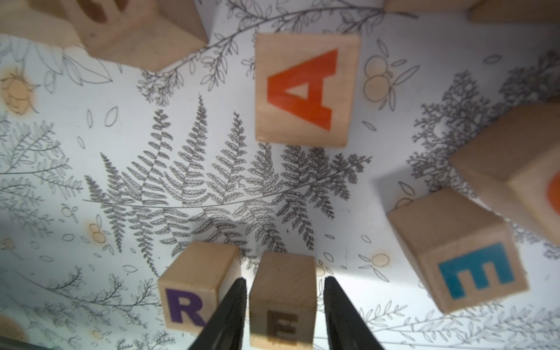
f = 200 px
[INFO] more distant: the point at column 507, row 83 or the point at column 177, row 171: The point at column 177, row 171.
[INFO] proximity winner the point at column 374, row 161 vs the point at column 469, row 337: The point at column 374, row 161.
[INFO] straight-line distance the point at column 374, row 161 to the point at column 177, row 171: 10 cm.
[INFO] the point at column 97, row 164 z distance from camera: 11 cm.
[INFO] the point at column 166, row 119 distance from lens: 10 cm.
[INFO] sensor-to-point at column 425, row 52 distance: 8 cm.
